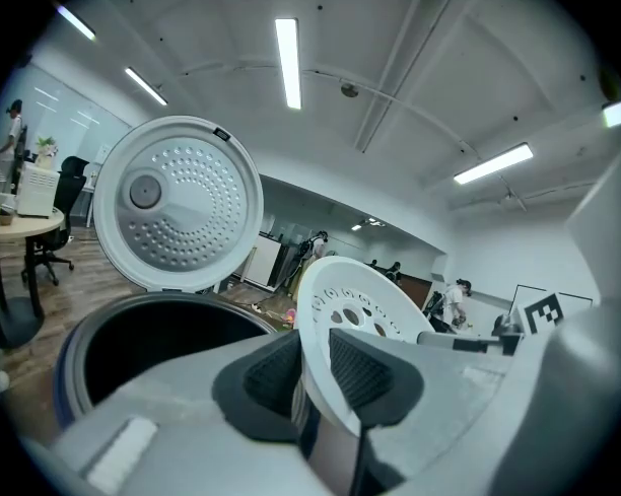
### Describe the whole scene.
A gripper holds a white perforated, paddle-like utensil beside an open cooker with a dark interior and a raised round lid. Behind it is a large room with a wood-look floor, white ceiling and long bright lights. Several people, a black office chair and a round table are visible in the background.

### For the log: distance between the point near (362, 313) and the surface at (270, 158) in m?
3.39

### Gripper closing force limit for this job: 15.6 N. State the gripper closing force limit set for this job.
The gripper closing force limit is 15.6 N.

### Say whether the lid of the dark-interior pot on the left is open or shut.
The lid is open, standing up behind the pot.

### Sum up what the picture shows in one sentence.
A wide-angle view shows a gripper holding a white utensil with holes next to an open cooker, in a bright office-like room with people in the background.

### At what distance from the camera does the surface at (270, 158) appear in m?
2.84

